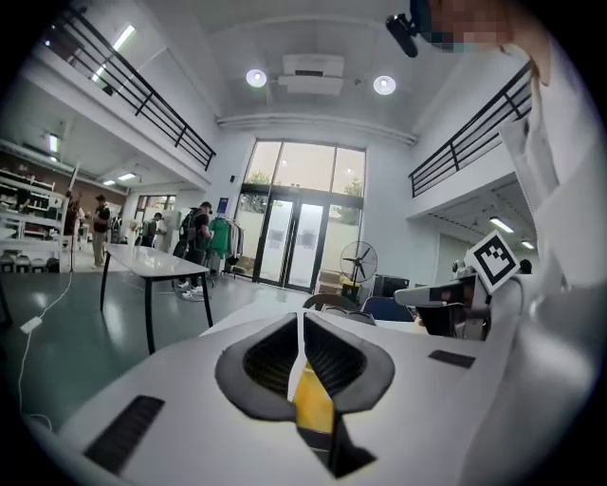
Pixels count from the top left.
the spot at x=371, y=256 camera distance: 254 cm.
the spot at x=389, y=203 camera distance: 325 cm.
the spot at x=285, y=173 camera distance: 386 cm.
the spot at x=232, y=236 camera distance: 296 cm.
